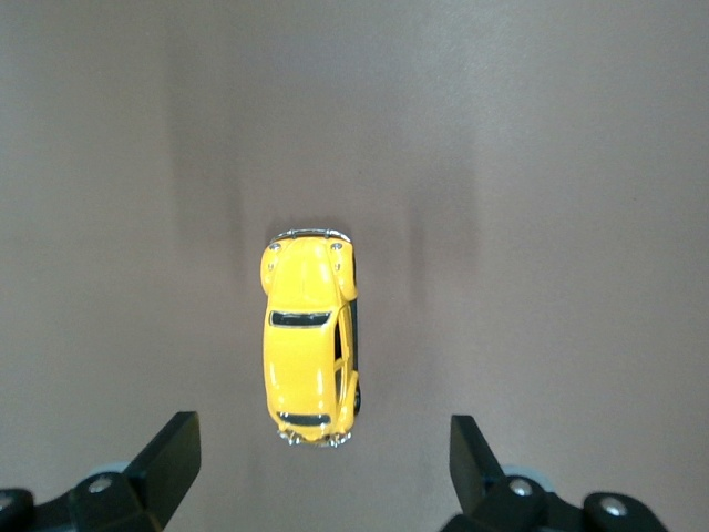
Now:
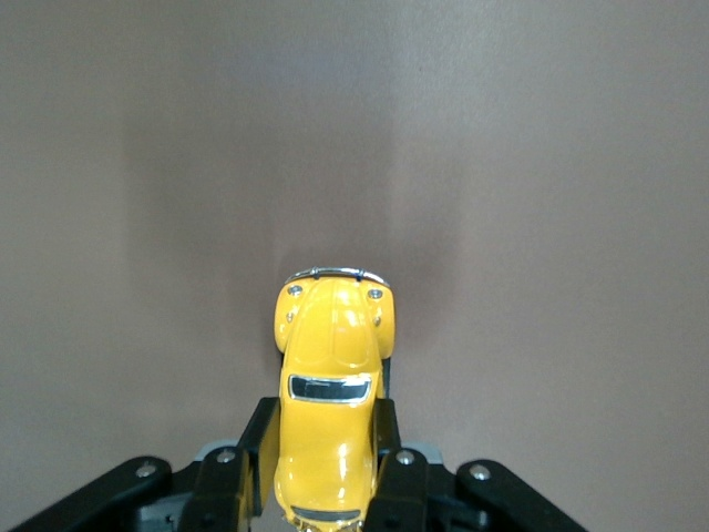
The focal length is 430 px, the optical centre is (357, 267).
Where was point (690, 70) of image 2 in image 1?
[578, 154]
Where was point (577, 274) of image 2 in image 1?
[502, 324]
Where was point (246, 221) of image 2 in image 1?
[241, 299]
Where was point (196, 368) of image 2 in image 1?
[215, 410]
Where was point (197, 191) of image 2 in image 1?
[204, 279]
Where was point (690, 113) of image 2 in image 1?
[582, 188]
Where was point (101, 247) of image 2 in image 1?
[140, 325]
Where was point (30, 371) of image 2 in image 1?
[100, 417]
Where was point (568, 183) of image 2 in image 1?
[487, 252]
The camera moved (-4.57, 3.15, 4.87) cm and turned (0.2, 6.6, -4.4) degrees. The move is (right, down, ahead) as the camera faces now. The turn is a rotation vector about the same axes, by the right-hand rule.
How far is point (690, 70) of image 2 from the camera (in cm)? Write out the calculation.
Match in image 1: (578, 154)
Lens distortion: small
With the camera's turn undone = (578, 154) rotated by (-0.2, -6.6, 4.4) degrees = (526, 176)
Parallax in x = 526 − 690 = -164 px
Pixels from centre = 526 − 357 = 169 px
Depth = (focal length × move right − pixels from centre × move ahead) / parallax = (430 × (-4.57) − 169 × 4.87) / (-164) = (-1965.1 − 823.03) / (-164) = -2788.13 / (-164) = 17.0 cm
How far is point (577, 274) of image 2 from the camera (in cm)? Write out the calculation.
Match in image 1: (502, 324)
Lens distortion: small
With the camera's turn undone = (502, 324) rotated by (-0.2, -6.6, 4.4) degrees = (444, 333)
Parallax in x = 444 − 577 = -133 px
Pixels from centre = 444 − 357 = 87 px
Depth = (focal length × move right − pixels from centre × move ahead) / parallax = (430 × (-4.57) − 87 × 4.87) / (-133) = (-1965.1 − 423.69) / (-133) = -2388.79 / (-133) = 18.0 cm
